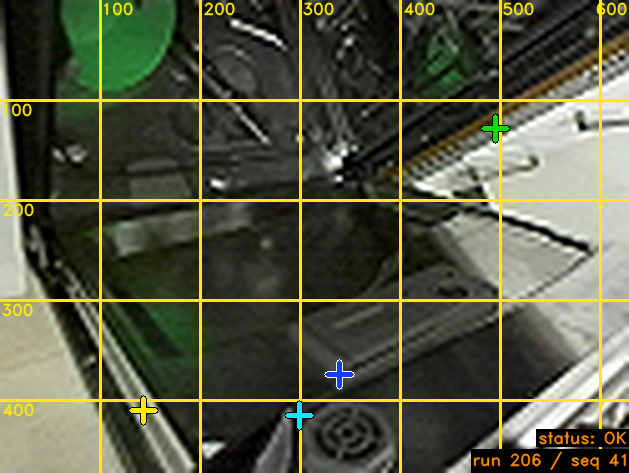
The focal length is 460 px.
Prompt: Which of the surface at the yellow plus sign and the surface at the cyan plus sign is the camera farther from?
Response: The surface at the yellow plus sign

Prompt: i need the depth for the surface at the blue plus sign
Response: 33.0cm

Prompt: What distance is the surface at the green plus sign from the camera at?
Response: 68.6cm

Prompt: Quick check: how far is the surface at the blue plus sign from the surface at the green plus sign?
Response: 51.7cm

